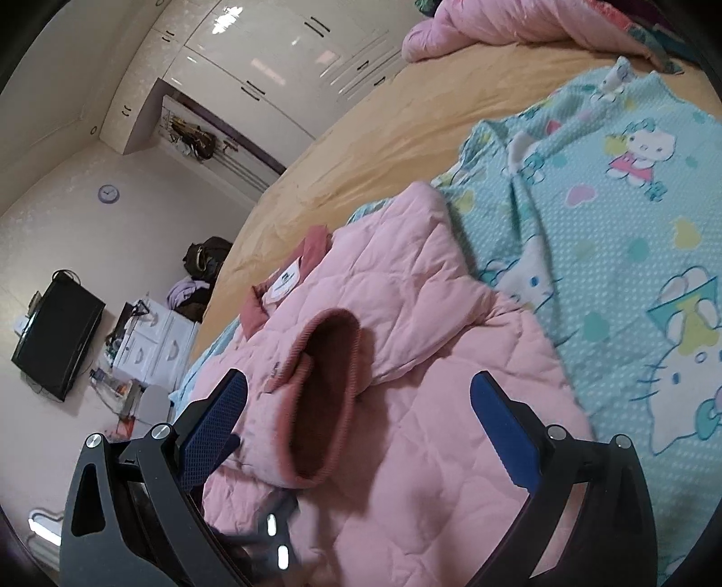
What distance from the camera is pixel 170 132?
2250mm

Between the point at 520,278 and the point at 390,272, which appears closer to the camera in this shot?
the point at 520,278

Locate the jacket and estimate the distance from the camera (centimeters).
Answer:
(429, 452), 15.9 centimeters

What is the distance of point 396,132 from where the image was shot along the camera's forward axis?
58.1 cm

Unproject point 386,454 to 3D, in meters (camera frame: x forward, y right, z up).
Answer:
(0.181, 0.020, -0.117)

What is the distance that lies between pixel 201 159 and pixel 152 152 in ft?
2.398

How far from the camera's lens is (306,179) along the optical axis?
948 mm

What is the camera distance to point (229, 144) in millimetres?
2353

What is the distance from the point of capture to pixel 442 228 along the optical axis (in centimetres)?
24.2

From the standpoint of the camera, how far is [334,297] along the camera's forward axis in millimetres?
269

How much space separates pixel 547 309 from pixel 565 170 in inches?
6.48

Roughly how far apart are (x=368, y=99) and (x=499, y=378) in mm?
1430

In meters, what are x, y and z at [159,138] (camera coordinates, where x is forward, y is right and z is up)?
(2.353, -2.468, 1.949)

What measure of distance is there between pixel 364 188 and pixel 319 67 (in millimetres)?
2149

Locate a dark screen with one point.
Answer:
(59, 343)

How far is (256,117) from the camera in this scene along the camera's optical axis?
2017mm

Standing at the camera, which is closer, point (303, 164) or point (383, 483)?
point (383, 483)

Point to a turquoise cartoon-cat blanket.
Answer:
[609,226]

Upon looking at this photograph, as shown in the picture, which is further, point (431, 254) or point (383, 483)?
point (431, 254)

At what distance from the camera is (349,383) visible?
0.196 metres
